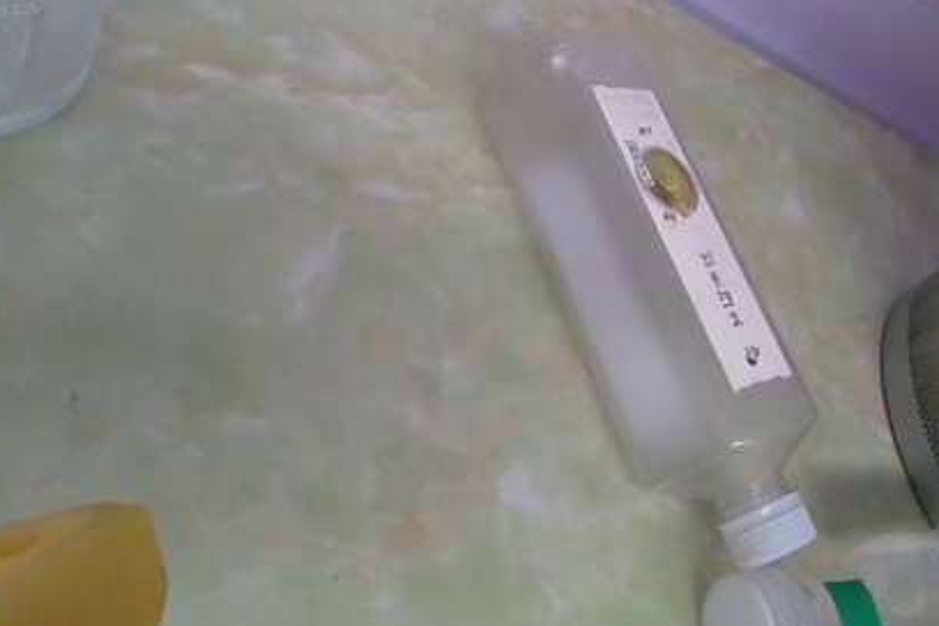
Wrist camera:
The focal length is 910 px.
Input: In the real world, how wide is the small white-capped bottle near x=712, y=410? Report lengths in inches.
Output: around 2.6 in
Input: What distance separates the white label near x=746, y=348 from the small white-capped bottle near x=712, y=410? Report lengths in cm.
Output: around 2.8 cm
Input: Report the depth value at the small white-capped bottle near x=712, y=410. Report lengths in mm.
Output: around 296 mm
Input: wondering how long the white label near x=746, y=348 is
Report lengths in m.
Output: around 0.121 m
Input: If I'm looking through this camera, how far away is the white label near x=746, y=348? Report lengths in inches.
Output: around 12.3 in
